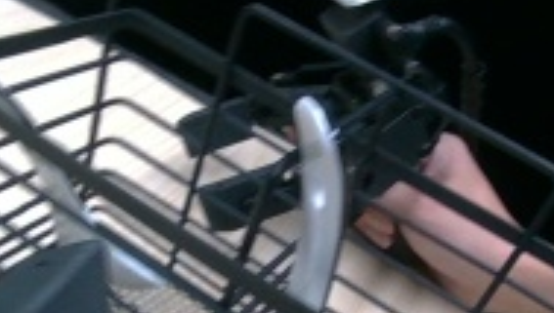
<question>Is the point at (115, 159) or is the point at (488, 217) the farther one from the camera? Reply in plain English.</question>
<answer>I think the point at (115, 159).</answer>
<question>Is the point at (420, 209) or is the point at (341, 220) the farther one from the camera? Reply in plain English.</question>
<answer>I think the point at (420, 209).</answer>
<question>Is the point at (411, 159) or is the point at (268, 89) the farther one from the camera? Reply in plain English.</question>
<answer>I think the point at (411, 159).</answer>
